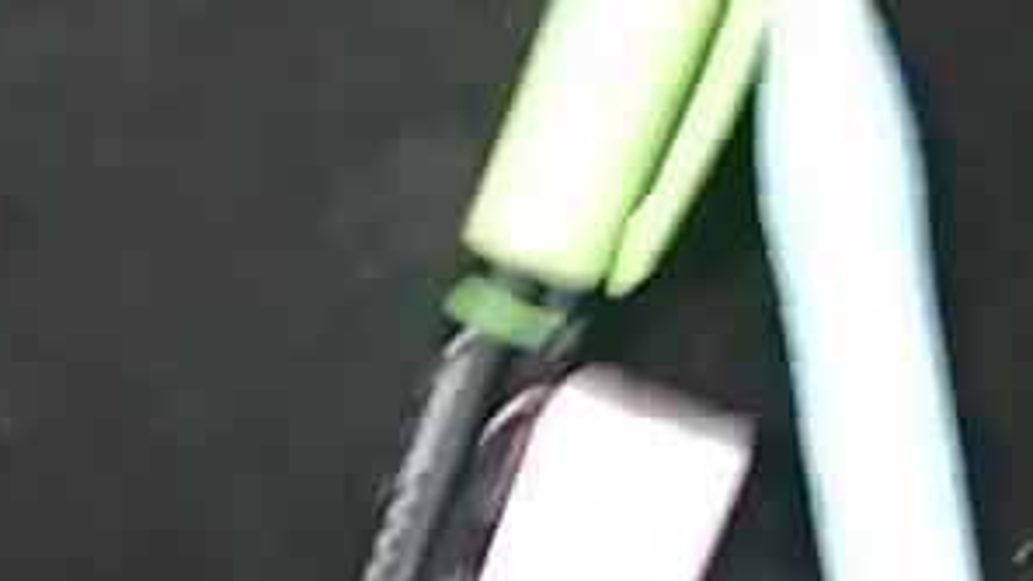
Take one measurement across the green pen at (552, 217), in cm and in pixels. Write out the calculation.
Physical span ~ 1.5 cm
Edge pixels: (479, 190), (657, 258)
Span in the image = sqrt((657 - 479)**2 + (258 - 190)**2) = 191 px
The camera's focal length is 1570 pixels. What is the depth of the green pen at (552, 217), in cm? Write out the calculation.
Distance = focal length * physical span / span in the image = 1570 * 1.5 / 191 = 12.3 cm
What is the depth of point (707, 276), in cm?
13.5
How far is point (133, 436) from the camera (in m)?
0.15
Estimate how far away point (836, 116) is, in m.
0.12
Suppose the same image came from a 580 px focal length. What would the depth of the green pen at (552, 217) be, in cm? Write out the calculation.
Distance = focal length * physical span / span in the image = 580 * 1.5 / 191 = 4.6 cm
